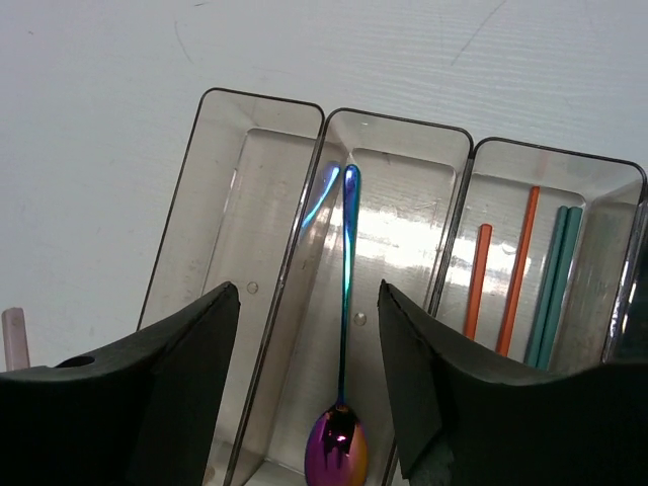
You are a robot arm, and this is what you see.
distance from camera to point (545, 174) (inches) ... 8.9
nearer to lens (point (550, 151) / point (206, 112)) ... point (550, 151)
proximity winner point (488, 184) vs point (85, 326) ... point (488, 184)
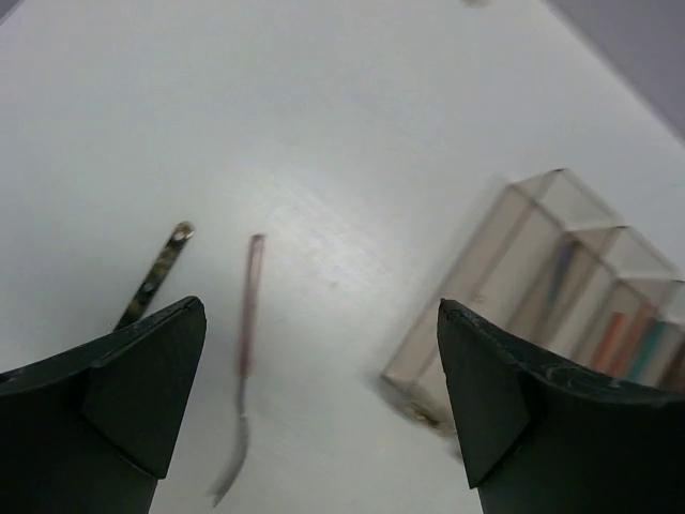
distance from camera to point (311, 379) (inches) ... 14.0
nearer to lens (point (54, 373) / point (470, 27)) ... point (54, 373)
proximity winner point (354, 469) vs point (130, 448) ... point (130, 448)
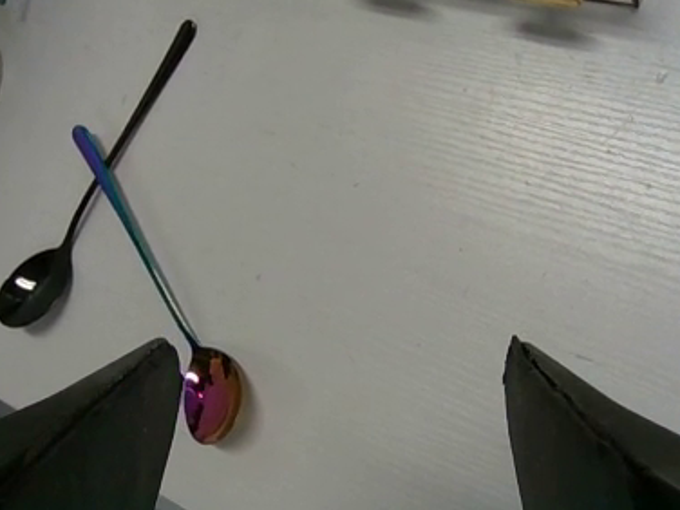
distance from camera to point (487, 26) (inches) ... 13.6
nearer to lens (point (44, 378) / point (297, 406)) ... point (297, 406)
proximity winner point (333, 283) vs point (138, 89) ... point (333, 283)
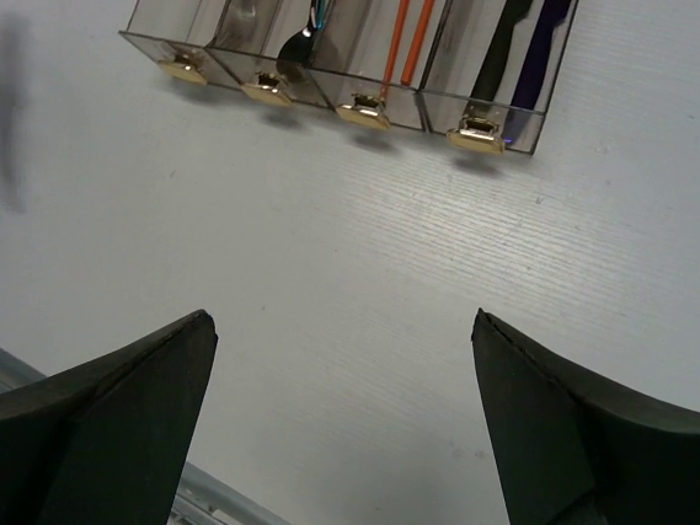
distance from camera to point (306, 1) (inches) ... 16.2
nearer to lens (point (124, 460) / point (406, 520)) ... point (124, 460)
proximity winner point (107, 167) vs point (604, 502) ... point (604, 502)
